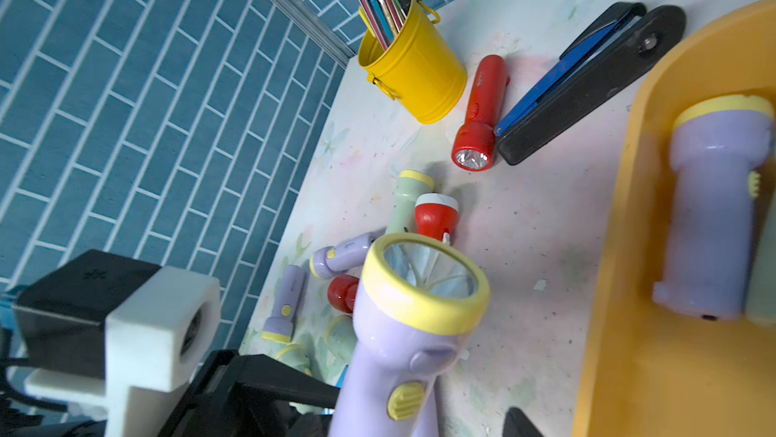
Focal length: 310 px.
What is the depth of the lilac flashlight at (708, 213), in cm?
17.4
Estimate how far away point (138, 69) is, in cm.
55.4
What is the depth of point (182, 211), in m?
0.622
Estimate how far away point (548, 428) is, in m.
0.234
